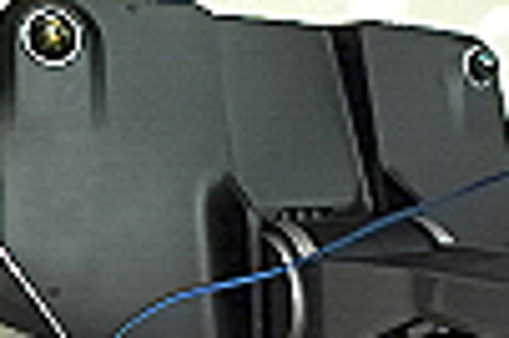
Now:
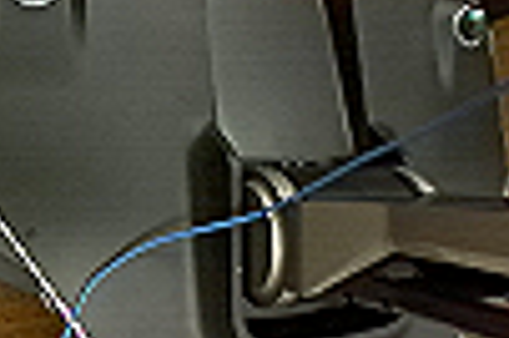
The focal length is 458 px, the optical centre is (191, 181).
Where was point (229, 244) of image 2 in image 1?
[249, 300]
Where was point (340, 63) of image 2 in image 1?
[351, 107]
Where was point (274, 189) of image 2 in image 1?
[294, 245]
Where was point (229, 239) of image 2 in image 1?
[249, 295]
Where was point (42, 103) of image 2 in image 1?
[63, 162]
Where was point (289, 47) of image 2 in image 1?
[302, 94]
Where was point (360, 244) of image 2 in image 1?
[383, 310]
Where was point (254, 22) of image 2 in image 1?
[267, 71]
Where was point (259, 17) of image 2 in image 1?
[272, 65]
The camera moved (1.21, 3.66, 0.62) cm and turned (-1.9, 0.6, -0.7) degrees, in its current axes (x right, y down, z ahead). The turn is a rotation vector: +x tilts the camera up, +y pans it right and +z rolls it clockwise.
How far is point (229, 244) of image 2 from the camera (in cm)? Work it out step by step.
Match in image 1: (249, 300)
Lens distortion: small
Without the rotation = (249, 300) rotated by (1.9, -0.6, 0.7) degrees = (242, 284)
Disparity in y = 284 - 244 = 40 px
Pixels from centre = 284 - 181 = 103 px
Depth = (focal length * move down - pixels from centre * move ahead) / disparity = (458 * 3.66 - 103 * 0.62) / 40 = (1676.28 - 63.86) / 40 = 1612.42 / 40 = 40.3 cm
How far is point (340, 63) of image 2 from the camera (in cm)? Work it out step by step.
Match in image 1: (351, 107)
Lens distortion: small
Without the rotation = (351, 107) rotated by (1.9, -0.6, 0.7) degrees = (348, 94)
Disparity in y = 94 - 63 = 31 px
Pixels from centre = 94 - 181 = -87 px
Depth = (focal length * move down - pixels from centre * move ahead) / disparity = (458 * 3.66 - (-87) * 0.62) / 31 = (1676.28 - (-53.94)) / 31 = 1730.22 / 31 = 55.8 cm
